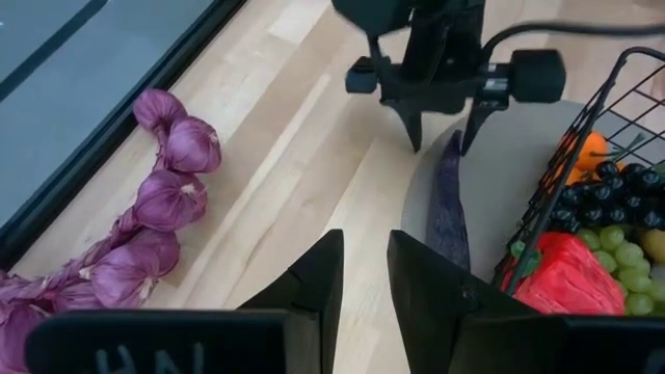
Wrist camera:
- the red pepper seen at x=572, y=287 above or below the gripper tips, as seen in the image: below
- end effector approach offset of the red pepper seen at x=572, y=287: 11.5 centimetres
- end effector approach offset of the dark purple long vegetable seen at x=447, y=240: 20.3 centimetres
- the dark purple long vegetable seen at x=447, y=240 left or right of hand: right
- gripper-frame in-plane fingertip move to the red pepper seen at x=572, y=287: 16.8 centimetres right; 9.9 centimetres down
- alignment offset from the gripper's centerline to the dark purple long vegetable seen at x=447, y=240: 10.2 centimetres right; 10.7 centimetres down
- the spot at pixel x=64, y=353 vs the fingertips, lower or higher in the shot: lower
